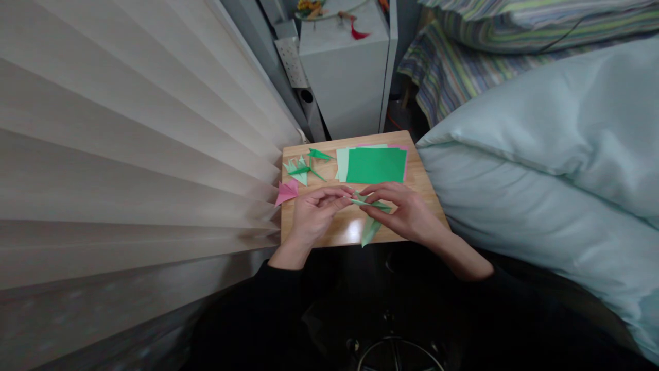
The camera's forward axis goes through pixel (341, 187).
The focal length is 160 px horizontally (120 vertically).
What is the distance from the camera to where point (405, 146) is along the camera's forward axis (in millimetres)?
470

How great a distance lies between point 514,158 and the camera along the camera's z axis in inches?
11.69

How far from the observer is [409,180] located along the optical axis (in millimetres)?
425

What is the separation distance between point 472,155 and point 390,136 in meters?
0.222

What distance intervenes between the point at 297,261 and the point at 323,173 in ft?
1.012

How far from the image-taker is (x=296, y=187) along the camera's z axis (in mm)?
463

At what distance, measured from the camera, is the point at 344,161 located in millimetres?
478

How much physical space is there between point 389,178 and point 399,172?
35 mm

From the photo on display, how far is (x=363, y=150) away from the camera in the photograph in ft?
1.600

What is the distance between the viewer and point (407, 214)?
21.5 centimetres

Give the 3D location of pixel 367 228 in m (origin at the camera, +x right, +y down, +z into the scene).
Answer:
(0.040, 0.084, 0.254)

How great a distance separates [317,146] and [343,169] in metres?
0.145

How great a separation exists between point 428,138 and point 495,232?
1.034 feet

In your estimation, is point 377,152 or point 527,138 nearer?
point 527,138

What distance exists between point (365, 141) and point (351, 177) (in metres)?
0.166

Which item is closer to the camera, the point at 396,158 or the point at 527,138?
the point at 527,138

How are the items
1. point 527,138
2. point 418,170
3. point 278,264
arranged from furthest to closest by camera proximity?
point 418,170 > point 527,138 > point 278,264

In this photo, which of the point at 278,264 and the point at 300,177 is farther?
the point at 300,177

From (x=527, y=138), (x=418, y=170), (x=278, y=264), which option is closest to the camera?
(x=278, y=264)

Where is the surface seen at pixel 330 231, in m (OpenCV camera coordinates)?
(-0.026, 0.137, 0.384)

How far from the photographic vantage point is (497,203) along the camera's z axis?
325 millimetres

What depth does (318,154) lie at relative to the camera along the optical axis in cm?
46.8

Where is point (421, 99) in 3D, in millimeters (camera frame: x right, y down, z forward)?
(338, -498, 697)
